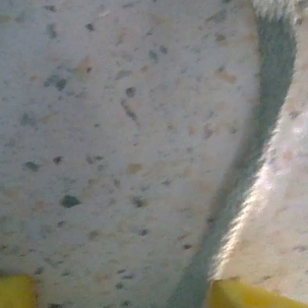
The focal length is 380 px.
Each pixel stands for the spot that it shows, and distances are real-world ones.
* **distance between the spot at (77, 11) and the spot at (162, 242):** 0.056 meters
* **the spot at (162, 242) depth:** 0.093 meters
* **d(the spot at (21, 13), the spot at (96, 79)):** 0.021 meters
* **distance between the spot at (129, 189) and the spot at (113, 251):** 0.016 meters
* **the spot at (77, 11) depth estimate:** 0.080 meters
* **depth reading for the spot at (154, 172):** 0.089 meters
